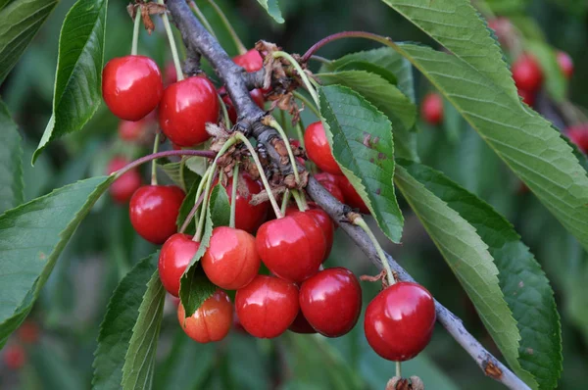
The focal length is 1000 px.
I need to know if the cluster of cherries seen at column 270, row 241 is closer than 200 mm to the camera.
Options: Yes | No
No
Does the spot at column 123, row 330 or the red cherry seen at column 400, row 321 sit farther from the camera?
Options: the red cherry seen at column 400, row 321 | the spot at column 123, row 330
the spot at column 123, row 330
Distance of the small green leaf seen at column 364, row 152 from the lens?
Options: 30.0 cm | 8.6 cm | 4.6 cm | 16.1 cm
30.0 cm
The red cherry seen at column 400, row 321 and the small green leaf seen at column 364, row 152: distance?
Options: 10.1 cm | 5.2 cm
5.2 cm
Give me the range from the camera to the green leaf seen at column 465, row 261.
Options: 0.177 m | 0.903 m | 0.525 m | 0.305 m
0.305 m
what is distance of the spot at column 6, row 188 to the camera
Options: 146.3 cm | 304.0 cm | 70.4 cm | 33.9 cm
33.9 cm
